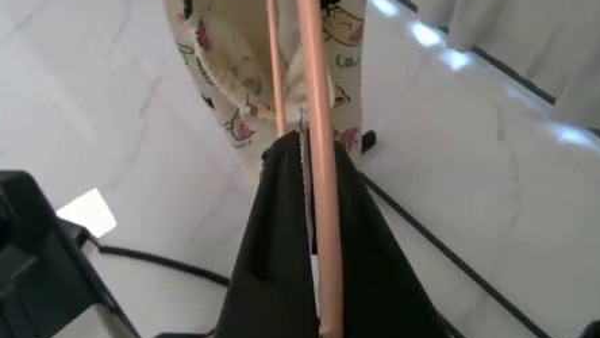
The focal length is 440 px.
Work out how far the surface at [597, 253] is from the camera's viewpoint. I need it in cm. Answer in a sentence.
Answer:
Along the camera's viewing axis, the surface at [597, 253] is 116.1 cm out.
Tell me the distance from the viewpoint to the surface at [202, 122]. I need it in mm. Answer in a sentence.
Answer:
From the viewpoint of this photo, the surface at [202, 122] is 1418 mm away.
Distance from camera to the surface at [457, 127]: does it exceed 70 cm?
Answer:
Yes.
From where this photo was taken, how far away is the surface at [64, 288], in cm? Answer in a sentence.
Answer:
The camera is separated from the surface at [64, 288] by 42.7 cm.
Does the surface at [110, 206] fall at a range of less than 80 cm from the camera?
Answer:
No.
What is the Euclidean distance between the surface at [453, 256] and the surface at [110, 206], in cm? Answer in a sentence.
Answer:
A straight line from the surface at [453, 256] to the surface at [110, 206] would be 97.2 cm long.
